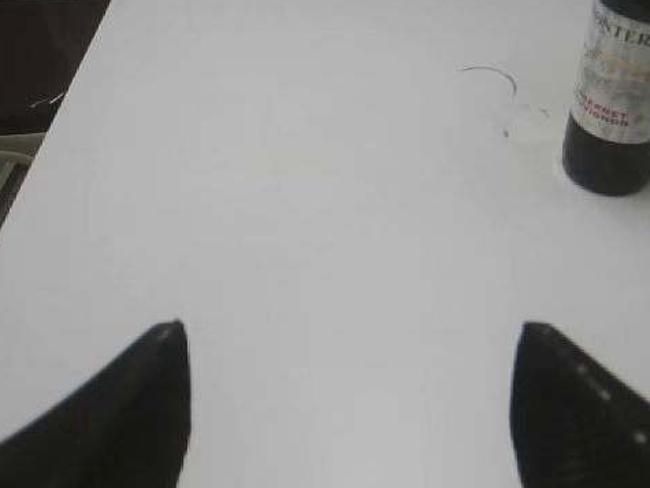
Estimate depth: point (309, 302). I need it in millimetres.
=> It's about 399 millimetres away.
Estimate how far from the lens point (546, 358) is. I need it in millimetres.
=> It's 105 millimetres away.
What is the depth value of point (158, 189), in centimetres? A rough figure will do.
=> Approximately 47 centimetres.
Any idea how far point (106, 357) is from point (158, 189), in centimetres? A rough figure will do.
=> Best guess: 13 centimetres.
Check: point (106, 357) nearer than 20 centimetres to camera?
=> no
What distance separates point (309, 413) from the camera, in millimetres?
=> 357 millimetres.
